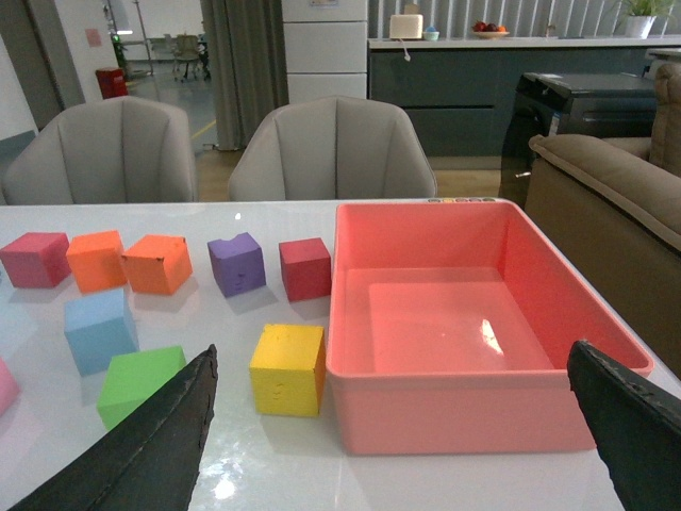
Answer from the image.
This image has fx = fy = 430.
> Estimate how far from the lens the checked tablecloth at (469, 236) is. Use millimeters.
This image doesn't seem to have a checked tablecloth in it.
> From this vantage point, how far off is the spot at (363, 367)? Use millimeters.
That's 458mm.
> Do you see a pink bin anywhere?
yep
